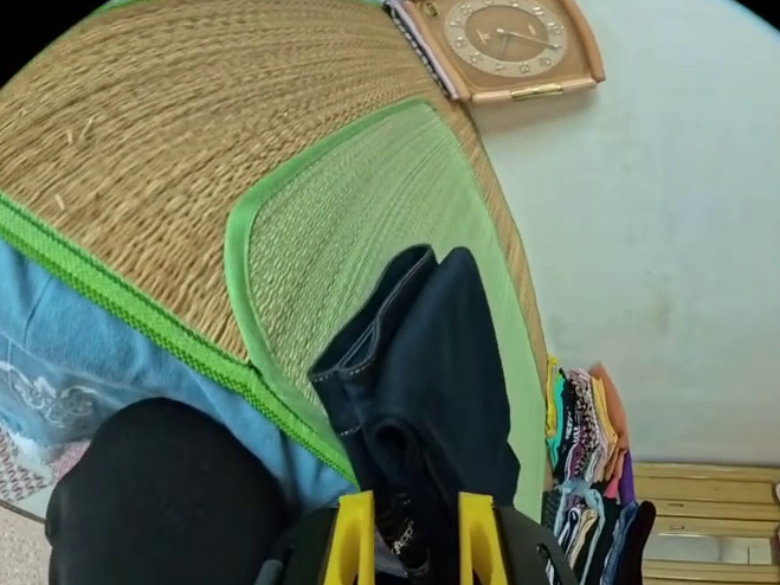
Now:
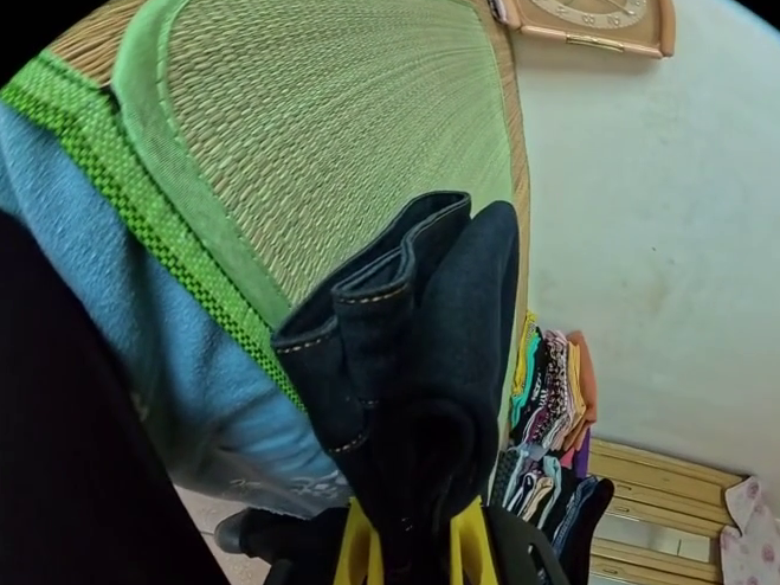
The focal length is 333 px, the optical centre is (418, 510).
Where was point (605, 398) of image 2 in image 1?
[635, 423]
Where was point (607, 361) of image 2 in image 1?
[633, 387]
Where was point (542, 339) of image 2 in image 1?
[566, 379]
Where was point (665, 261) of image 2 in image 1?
[660, 281]
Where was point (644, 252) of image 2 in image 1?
[638, 279]
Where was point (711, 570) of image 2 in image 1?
[775, 570]
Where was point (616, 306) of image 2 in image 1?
[627, 334]
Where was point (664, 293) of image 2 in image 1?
[667, 311]
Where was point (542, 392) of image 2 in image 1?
[575, 429]
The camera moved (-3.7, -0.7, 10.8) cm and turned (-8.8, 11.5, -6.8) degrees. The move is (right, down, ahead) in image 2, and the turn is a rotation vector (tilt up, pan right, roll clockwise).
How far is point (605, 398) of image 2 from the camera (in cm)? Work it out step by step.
Match in image 1: (635, 423)
Lens distortion: too large to triangulate
Depth ≈ 132.2 cm
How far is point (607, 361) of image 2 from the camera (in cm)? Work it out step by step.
Match in image 1: (633, 387)
Lens distortion: too large to triangulate
Depth ≈ 112.1 cm
